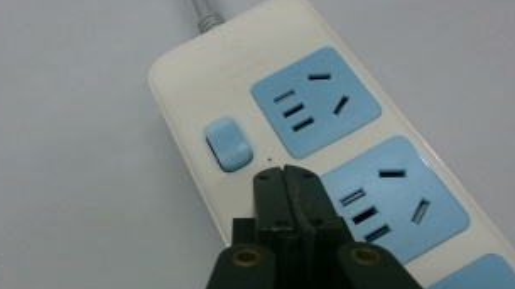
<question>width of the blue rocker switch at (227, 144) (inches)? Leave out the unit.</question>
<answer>0.5</answer>
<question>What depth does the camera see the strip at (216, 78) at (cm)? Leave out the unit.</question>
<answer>13.5</answer>
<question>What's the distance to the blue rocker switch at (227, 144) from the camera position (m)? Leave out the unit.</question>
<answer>0.122</answer>
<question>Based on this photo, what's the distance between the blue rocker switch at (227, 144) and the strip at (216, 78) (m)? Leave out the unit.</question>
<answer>0.029</answer>
